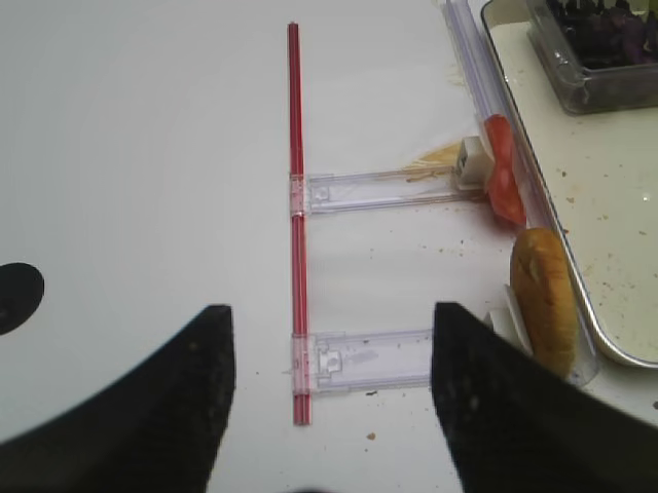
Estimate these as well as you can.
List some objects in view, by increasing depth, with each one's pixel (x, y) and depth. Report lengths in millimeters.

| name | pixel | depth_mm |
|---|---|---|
| red rod | [301, 405] | 319 |
| clear plastic bracket | [322, 363] | 333 |
| red plastic object | [502, 189] | 351 |
| black oval object | [22, 285] | 383 |
| clear plastic rail | [464, 179] | 385 |
| beige tray | [597, 174] | 397 |
| clear plastic container | [580, 89] | 418 |

